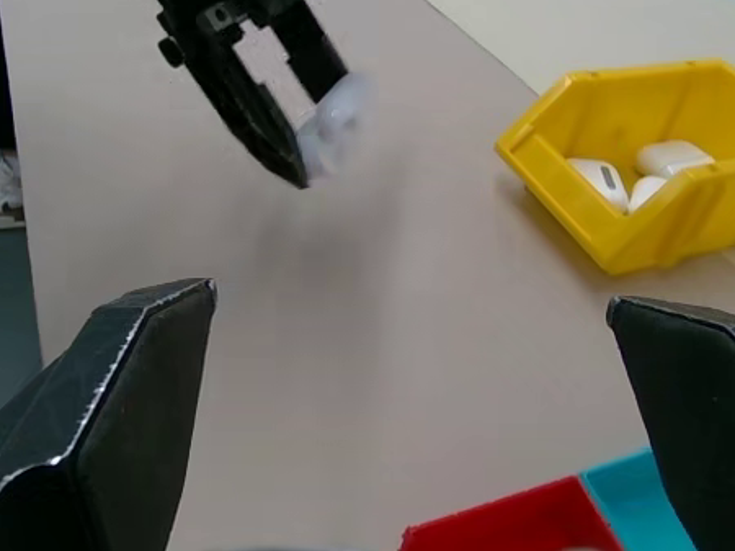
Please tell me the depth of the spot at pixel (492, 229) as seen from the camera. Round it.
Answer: ~38 centimeters.
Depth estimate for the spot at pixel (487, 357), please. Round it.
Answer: ~31 centimeters.
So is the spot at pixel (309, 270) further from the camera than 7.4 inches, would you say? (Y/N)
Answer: Y.
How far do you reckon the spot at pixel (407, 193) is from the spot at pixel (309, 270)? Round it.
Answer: ~9 centimeters.
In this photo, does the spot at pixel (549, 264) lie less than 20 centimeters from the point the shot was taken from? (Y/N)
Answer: N.
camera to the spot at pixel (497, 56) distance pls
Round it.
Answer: ~57 centimeters.
